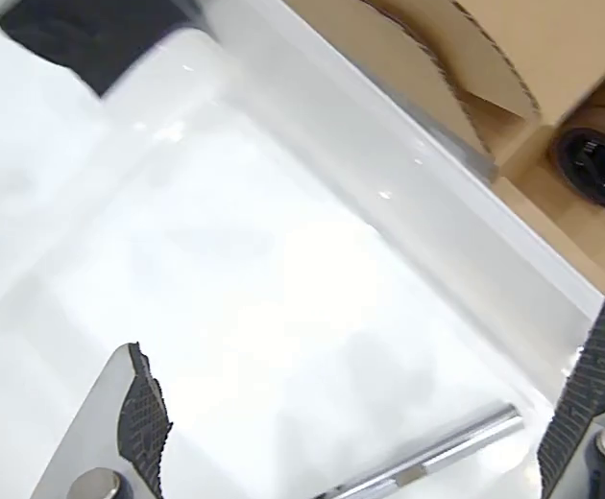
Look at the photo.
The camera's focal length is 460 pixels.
Input: please estimate depth for the bin at (x=254, y=281)
Output: 9 in.
Input: Please report the distance between the lens and the spot at pixel (x=162, y=68).
Output: 11 in.
Input: Quick one: depth of the spot at pixel (x=81, y=438)?
Output: 4 in.
Input: Between the spot at pixel (x=226, y=104) and the spot at pixel (x=211, y=442), which is at greater depth?
Output: The spot at pixel (x=226, y=104).
